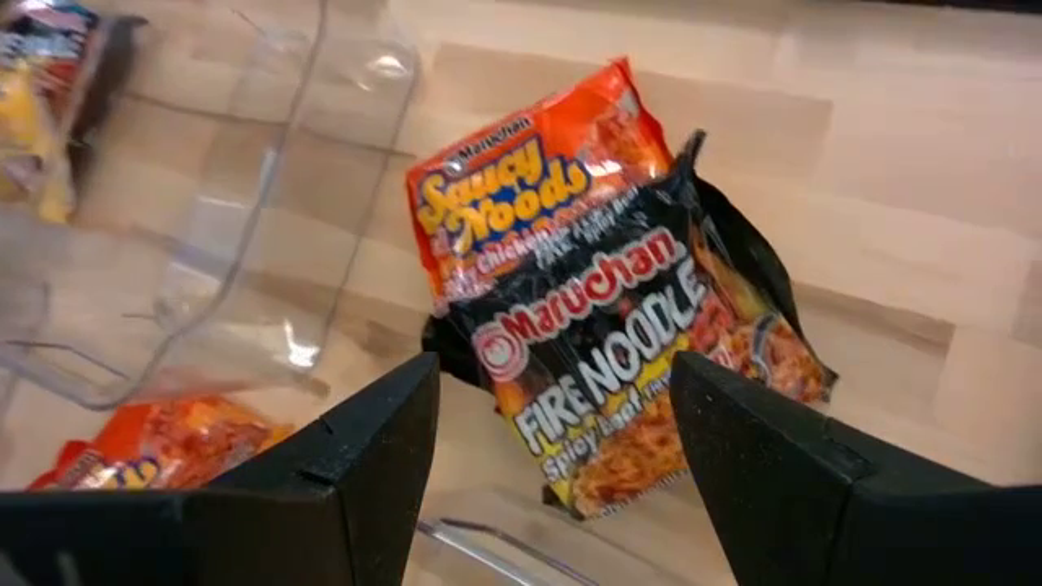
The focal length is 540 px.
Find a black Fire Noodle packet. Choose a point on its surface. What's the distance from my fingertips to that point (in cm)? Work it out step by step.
Where the fingertips would meet: pixel (569, 383), depth ≈ 10.9 cm
Black Fire Noodle packet: pixel (653, 358), depth ≈ 20.0 cm
Forward = object depth - fingertip depth = 20.0 - 10.9 = 9.1 cm
Right of the fingertips ≈ 4.0 cm
Down from the fingertips ≈ 0.6 cm
Straight-line distance = √(forward² + right² + down²) = √(9.1² + 4.0² + 0.6²) = 10.0 cm
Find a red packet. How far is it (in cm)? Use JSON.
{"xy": [521, 179], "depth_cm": 25.1}
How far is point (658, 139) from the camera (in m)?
0.24
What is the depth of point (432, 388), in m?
0.10
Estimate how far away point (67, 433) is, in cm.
37.0
